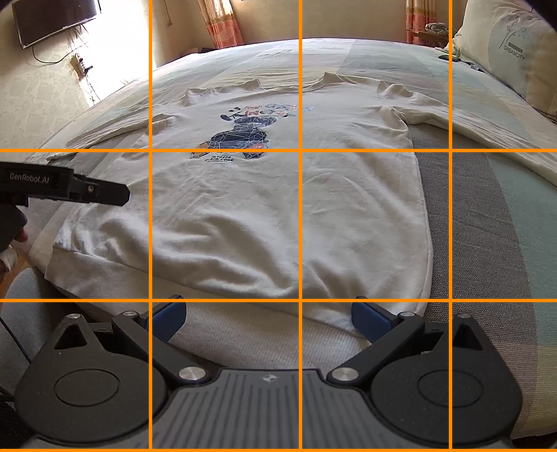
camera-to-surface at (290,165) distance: 10.0 inches.
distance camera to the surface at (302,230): 7.7 inches.
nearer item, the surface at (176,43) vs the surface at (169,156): The surface at (169,156).
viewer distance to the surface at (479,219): 6.8 inches.
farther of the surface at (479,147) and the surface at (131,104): The surface at (131,104).
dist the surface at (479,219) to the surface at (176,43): 117.3 inches.
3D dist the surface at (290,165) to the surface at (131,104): 27.3 inches.
